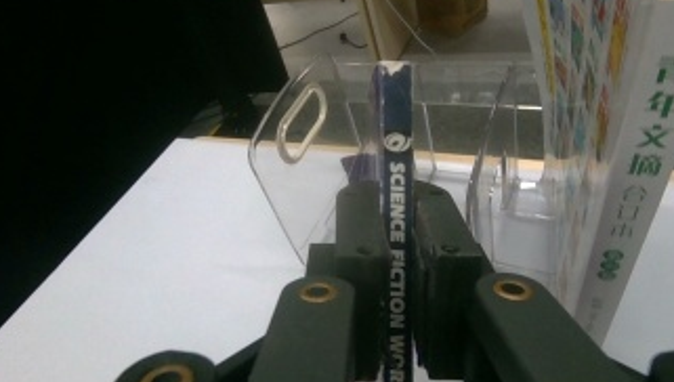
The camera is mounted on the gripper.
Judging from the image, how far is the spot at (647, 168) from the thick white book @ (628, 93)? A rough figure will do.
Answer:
About 1 inch
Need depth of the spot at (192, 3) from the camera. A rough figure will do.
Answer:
About 58 inches
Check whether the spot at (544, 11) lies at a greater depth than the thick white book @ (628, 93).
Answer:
Yes
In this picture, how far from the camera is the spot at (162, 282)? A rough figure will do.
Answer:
About 18 inches
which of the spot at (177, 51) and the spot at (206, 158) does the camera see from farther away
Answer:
The spot at (177, 51)
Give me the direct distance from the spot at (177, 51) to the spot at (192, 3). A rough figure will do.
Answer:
About 9 inches
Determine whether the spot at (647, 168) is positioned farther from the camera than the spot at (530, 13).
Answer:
No
